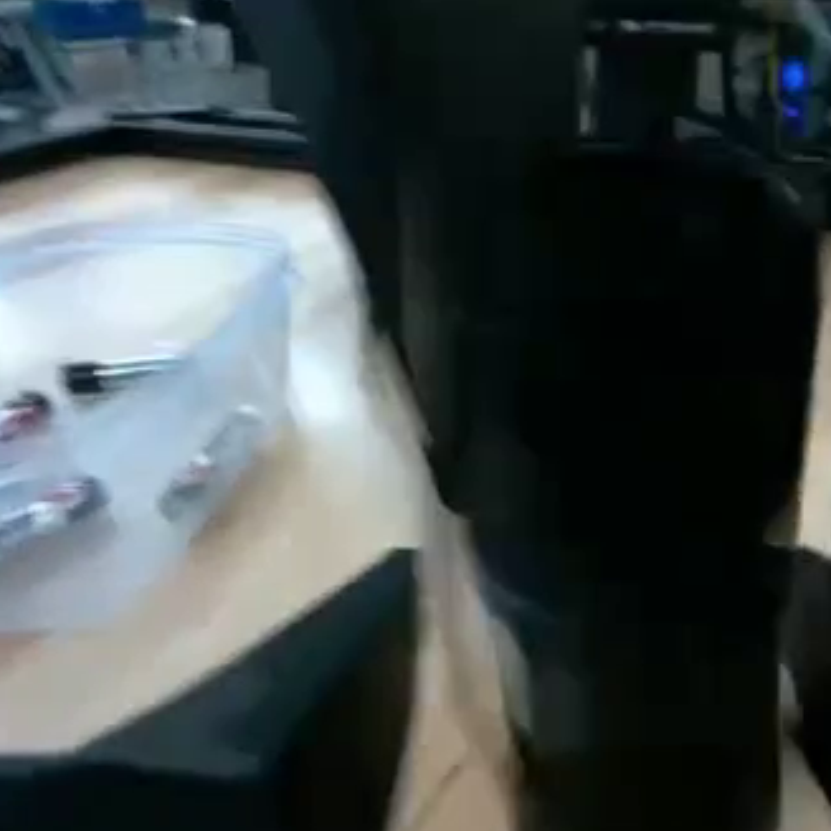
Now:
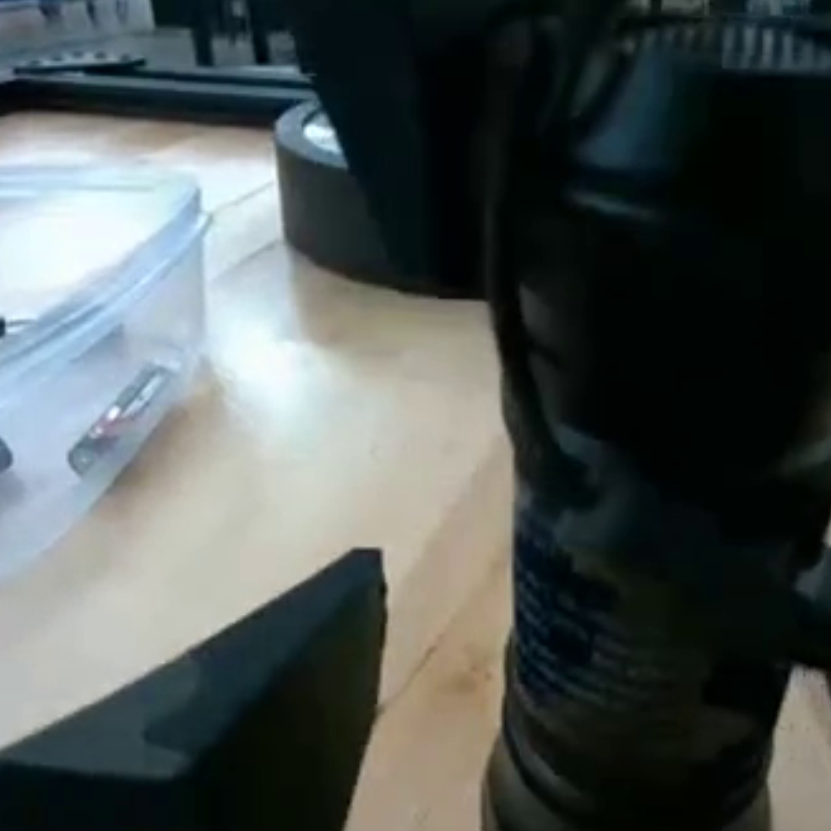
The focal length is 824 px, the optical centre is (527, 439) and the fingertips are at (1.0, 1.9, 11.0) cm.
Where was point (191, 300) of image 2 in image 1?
[276, 350]
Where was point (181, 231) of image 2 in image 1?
[271, 286]
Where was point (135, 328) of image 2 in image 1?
[222, 378]
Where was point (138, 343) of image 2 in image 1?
[224, 392]
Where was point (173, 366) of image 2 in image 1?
[257, 413]
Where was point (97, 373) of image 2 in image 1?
[186, 421]
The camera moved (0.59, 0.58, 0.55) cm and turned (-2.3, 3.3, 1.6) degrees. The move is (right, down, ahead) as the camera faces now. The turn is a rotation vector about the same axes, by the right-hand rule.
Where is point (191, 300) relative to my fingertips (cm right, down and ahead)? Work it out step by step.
Same point in image 1: (276, 350)
Lens distortion: small
Corrected for the turn = (276, 350) rotated by (2.3, -3.3, -1.6) degrees = (219, 322)
Parallax in x = 219 − 191 = 28 px
Pixels from centre = 219 − 527 = -308 px
Depth = (focal length × move right − pixels from centre × move ahead) ÷ parallax = (824 × 0.59 − (-308) × 0.55) ÷ 28 = (486.16 − (-169.4)) ÷ 28 = 655.56 ÷ 28 = 23.4 cm
Right of the camera = (x − centre x) × depth ÷ focal length = (191 − 527) × 23.4 ÷ 824 = -9.5 cm
Down from the camera = (y − centre y) × depth ÷ focal length = (300 − 439) × 23.4 ÷ 824 = -3.9 cm
Offset = (right, down, depth) − fingertips = (-9.5, -3.9, 23.4) − (1.0, 1.9, 11.0) = (-10.5, -5.8, 12.4) cm
Would the fingertips close on that exact spot? no
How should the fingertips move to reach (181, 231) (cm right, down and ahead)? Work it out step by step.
Same point in image 1: (271, 286)
Lens distortion: small
Corrected for the turn = (271, 286) rotated by (2.3, -3.3, -1.6) degrees = (211, 256)
Parallax in x = 211 − 181 = 30 px
Pixels from centre = 211 − 527 = -316 px
Depth = (focal length × move right − pixels from centre × move ahead) ÷ parallax = (824 × 0.59 − (-316) × 0.55) ÷ 30 = (486.16 − (-173.8)) ÷ 30 = 659.96 ÷ 30 = 22.0 cm
Right of the camera = (x − centre x) × depth ÷ focal length = (181 − 527) × 22.0 ÷ 824 = -9.2 cm
Down from the camera = (y − centre y) × depth ÷ focal length = (231 − 439) × 22.0 ÷ 824 = -5.6 cm
Offset = (right, down, depth) − fingertips = (-9.2, -5.6, 22.0) − (1.0, 1.9, 11.0) = (-10.2, -7.5, 11.0) cm
Would the fingertips close on that exact spot? no
